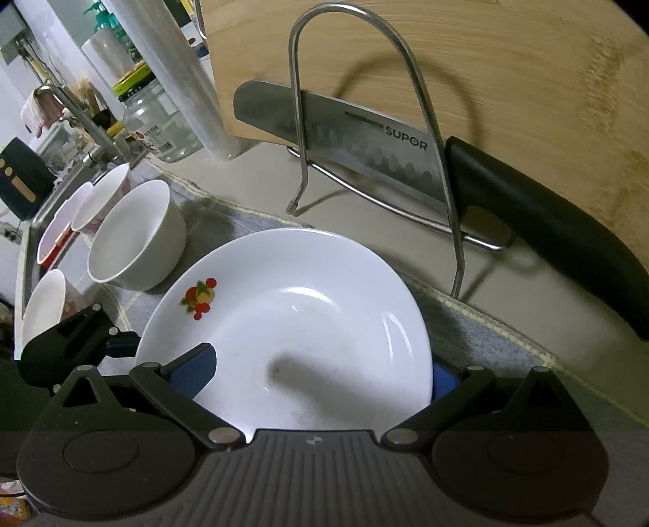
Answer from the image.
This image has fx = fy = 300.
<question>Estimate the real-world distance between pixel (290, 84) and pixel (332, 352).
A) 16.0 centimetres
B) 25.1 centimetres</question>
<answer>A</answer>
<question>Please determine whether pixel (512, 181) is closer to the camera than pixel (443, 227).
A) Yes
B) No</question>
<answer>A</answer>
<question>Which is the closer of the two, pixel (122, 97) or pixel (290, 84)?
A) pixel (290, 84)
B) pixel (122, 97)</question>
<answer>A</answer>
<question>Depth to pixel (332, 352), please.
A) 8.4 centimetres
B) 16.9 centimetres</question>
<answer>B</answer>
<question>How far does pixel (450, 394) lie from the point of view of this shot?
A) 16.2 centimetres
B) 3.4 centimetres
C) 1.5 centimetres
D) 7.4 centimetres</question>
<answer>D</answer>
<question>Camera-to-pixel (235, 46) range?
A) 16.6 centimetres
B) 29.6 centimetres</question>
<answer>A</answer>
